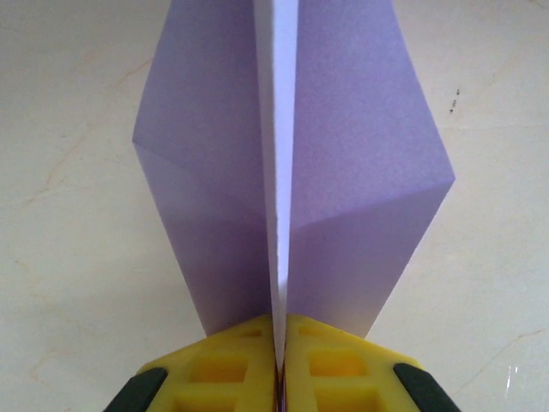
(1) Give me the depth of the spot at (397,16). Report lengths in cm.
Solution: 9 cm
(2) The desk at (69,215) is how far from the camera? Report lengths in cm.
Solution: 10 cm
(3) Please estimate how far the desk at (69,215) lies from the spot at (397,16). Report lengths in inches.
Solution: 4 in
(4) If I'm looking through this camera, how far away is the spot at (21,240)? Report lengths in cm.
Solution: 10 cm
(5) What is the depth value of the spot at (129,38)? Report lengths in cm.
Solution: 9 cm
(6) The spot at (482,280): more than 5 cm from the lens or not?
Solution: Yes
